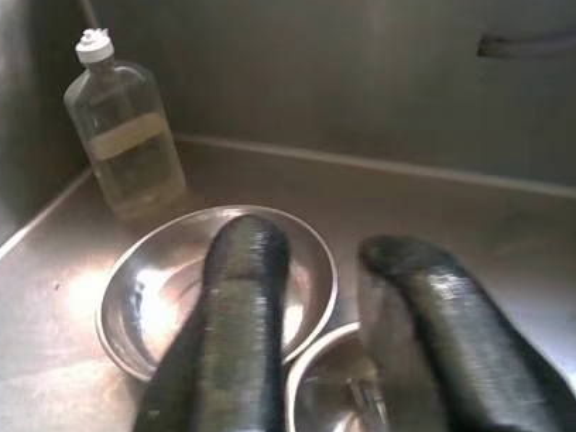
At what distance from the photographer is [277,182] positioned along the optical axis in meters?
0.537

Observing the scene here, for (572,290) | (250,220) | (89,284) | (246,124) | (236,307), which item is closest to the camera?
(236,307)

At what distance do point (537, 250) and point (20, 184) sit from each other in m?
0.454

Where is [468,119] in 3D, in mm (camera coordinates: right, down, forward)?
(141, -76, 457)

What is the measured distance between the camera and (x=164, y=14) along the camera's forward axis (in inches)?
20.75

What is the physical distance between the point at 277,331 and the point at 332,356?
29.8 cm

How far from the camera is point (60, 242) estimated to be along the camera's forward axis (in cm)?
52.7

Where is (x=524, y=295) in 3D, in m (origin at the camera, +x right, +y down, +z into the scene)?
(0.163, 0.055, 0.399)

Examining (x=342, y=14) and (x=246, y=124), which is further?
(x=246, y=124)

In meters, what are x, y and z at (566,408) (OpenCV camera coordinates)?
(0.029, 0.020, 0.061)

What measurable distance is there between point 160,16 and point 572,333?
0.433m

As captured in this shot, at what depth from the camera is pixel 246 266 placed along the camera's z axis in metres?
0.079

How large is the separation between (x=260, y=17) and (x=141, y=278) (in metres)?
0.241

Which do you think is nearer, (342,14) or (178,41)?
(342,14)

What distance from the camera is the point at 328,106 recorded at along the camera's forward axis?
20.07 inches

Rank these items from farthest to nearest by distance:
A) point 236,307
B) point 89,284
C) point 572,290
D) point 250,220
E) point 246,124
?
point 246,124, point 89,284, point 572,290, point 250,220, point 236,307

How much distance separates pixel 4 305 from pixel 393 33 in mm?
394

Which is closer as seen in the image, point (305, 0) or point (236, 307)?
point (236, 307)

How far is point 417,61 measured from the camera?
17.47 inches

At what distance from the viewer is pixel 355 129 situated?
51.3cm

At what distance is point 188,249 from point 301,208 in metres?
0.107

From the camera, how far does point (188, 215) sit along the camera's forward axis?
20.74 inches

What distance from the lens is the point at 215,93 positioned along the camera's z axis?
56.3 cm
